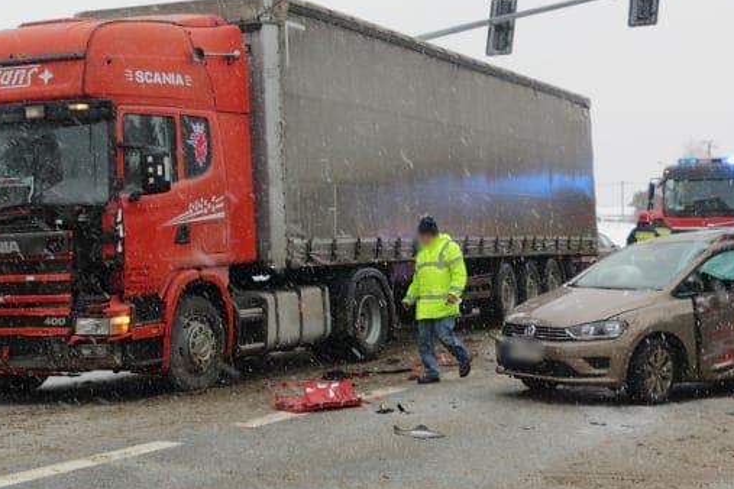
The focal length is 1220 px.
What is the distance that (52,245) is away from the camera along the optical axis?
1082 centimetres

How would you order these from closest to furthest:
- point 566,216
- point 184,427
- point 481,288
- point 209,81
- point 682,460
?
point 682,460 < point 184,427 < point 209,81 < point 481,288 < point 566,216

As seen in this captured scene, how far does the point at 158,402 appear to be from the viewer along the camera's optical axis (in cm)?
1137

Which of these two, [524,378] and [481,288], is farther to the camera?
[481,288]

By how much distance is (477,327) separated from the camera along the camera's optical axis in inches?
806

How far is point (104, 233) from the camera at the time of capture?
10.9 m

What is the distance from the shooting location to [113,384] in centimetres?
1324

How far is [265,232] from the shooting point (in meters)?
13.0

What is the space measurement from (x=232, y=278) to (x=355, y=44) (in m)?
3.64

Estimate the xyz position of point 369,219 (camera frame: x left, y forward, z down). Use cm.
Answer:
(-4, 1520, -32)

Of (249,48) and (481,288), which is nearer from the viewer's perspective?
(249,48)

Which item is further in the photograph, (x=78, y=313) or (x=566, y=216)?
(x=566, y=216)

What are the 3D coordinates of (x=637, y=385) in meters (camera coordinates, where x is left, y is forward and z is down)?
(-2.33, 10.52, 1.21)

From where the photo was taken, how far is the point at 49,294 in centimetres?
1094

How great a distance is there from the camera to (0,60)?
11494 mm

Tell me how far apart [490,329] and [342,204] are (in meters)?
6.37

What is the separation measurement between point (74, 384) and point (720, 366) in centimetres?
685

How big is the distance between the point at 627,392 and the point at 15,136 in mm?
5956

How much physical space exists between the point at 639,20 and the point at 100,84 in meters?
14.0

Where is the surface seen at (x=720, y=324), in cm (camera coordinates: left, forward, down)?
(-319, 1104, 73)

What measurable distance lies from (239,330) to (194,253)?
1.17 meters

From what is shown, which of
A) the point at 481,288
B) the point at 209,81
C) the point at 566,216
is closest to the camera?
the point at 209,81

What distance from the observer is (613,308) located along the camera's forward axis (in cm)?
1066
